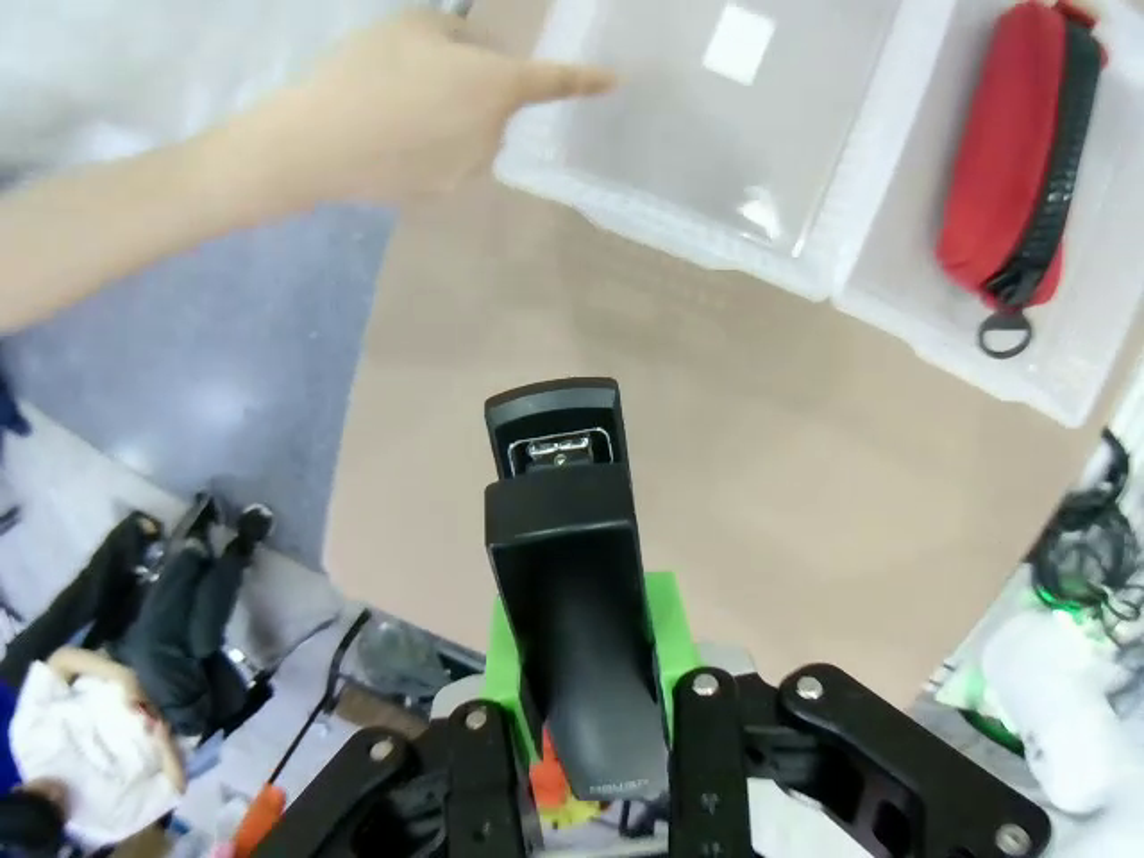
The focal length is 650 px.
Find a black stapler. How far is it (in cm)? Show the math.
Position in the image: (563, 572)
Edge pixels: (503, 604), (644, 584)
Span in the image = sqrt((644 - 503)^2 + (604 - 584)^2) = 142 px
Real span ≈ 2.6 cm
Depth = focal length * real span / span in the image = 650 * 2.6 / 142 = 11.9 cm
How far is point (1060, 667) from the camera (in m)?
0.538
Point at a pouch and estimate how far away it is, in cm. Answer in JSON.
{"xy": [1019, 154], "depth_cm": 29.1}
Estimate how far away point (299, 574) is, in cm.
147.5
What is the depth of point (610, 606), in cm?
11.5
